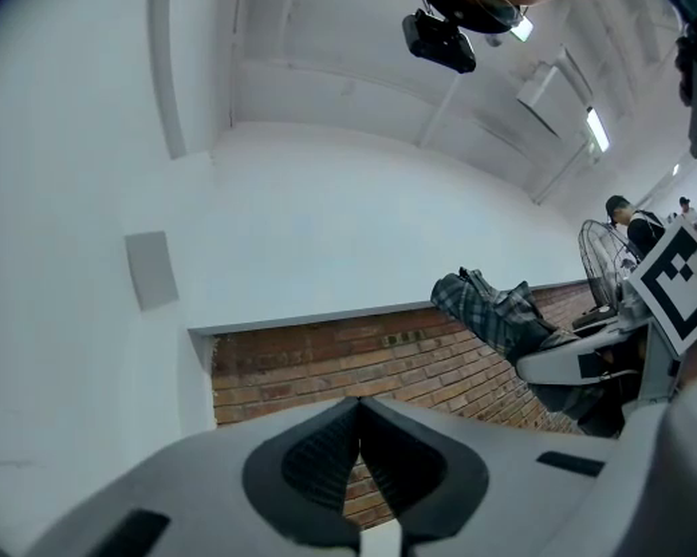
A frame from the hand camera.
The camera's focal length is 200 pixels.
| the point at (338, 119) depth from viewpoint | 155.3 cm |
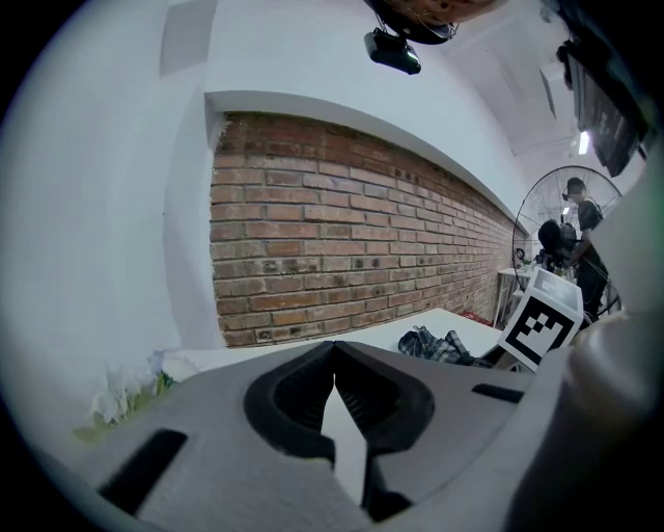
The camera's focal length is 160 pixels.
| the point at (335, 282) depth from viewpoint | 56.8 cm |
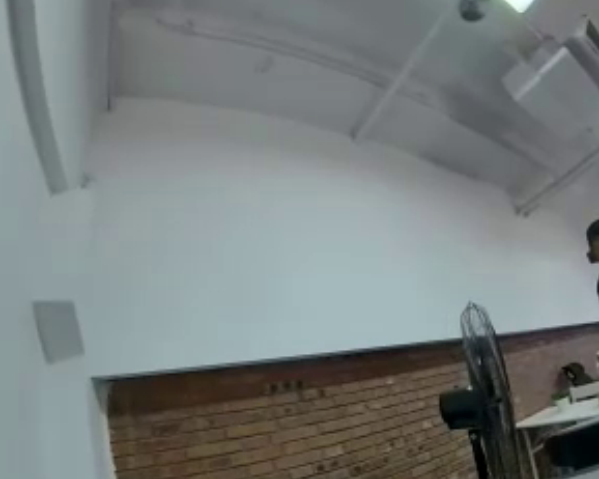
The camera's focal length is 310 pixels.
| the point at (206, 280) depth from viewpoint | 136.8 cm |
